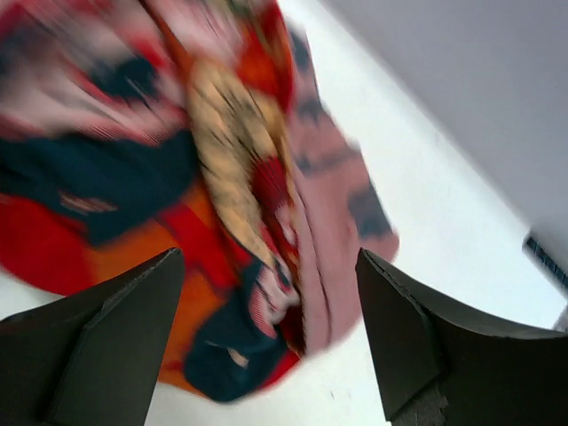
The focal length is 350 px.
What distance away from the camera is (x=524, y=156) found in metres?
0.47

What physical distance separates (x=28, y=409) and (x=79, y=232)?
21.6cm

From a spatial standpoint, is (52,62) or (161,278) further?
(52,62)

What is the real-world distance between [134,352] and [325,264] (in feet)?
0.68

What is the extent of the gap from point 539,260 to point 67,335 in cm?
63.1

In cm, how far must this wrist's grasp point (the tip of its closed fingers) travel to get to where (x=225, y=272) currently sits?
14.0

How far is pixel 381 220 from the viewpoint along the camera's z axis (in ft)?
1.15

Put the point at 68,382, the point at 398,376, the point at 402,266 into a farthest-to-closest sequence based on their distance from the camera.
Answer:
the point at 402,266, the point at 398,376, the point at 68,382

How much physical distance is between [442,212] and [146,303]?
48.5 cm

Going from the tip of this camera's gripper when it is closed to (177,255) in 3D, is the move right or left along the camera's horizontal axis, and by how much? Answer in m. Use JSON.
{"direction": "left", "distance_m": 0.037}

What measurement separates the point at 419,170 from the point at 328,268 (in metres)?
0.29

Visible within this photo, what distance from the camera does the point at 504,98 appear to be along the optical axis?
1.440ft

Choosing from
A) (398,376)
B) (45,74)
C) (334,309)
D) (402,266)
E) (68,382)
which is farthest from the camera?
(402,266)

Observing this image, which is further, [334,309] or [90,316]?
[334,309]

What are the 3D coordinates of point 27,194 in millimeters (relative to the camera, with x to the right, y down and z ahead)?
(-181, -17, 241)

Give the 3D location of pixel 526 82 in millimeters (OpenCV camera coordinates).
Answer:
(288, -161, 409)

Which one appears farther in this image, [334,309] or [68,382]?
[334,309]

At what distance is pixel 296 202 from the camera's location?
27.5cm

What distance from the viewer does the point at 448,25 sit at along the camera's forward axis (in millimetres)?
430

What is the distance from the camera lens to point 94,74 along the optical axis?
9.43 inches

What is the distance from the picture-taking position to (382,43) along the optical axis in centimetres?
51.8

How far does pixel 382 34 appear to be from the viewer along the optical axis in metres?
0.51

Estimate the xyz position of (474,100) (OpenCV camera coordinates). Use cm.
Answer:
(26.0, -16.1, 47.1)

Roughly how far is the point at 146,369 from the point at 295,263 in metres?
0.19

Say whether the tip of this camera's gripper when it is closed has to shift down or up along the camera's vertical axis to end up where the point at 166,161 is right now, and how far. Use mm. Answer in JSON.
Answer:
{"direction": "up", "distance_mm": 59}

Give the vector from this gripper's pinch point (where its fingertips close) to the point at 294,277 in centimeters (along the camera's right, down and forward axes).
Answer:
(1.5, 3.3, 14.4)

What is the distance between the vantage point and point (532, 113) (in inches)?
16.78
